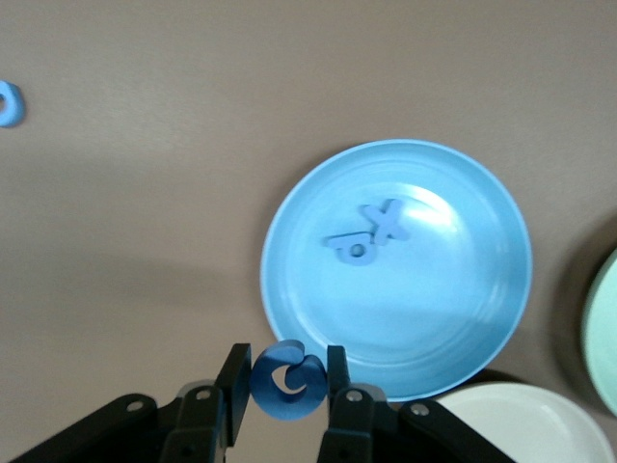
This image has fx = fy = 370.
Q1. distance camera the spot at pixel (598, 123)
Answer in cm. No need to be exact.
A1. Maybe 28 cm.

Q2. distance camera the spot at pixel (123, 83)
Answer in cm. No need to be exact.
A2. Maybe 28 cm.

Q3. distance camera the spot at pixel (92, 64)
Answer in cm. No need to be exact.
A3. Maybe 27 cm.

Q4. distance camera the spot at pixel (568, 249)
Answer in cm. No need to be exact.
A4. Maybe 30 cm.

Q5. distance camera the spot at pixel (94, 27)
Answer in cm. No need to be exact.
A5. Maybe 27 cm.

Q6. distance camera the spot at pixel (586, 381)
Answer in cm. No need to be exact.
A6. Maybe 32 cm.

